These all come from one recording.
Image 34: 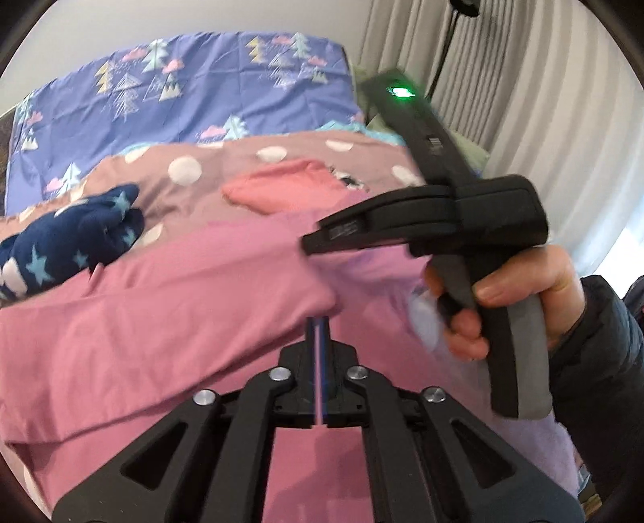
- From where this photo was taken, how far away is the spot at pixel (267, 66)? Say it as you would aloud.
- seventy-four centimetres
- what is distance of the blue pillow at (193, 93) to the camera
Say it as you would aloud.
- sixty-three centimetres
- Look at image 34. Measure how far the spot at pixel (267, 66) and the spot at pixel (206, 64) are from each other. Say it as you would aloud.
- twenty-five centimetres
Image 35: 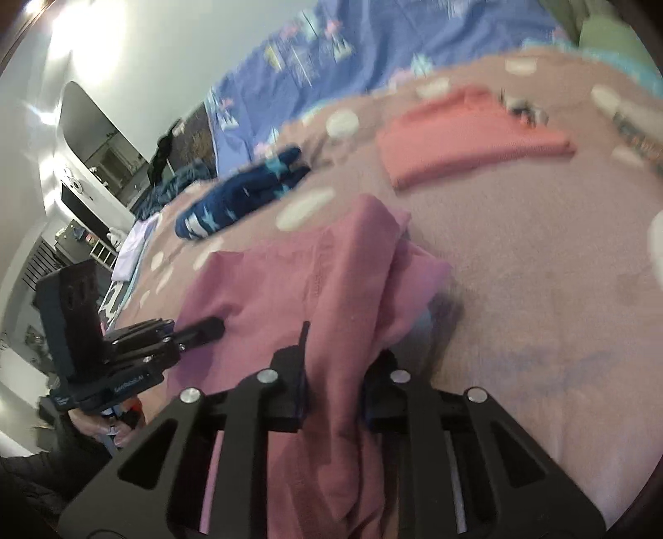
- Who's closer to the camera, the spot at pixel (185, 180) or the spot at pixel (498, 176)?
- the spot at pixel (498, 176)
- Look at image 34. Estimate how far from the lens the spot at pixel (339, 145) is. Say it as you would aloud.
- sixty-two centimetres
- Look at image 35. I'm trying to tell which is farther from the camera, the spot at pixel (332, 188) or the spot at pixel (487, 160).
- the spot at pixel (332, 188)
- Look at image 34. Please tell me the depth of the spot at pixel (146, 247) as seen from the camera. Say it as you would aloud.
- twenty-eight centimetres
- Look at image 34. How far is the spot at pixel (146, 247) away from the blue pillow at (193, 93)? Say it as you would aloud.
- sixty-nine centimetres
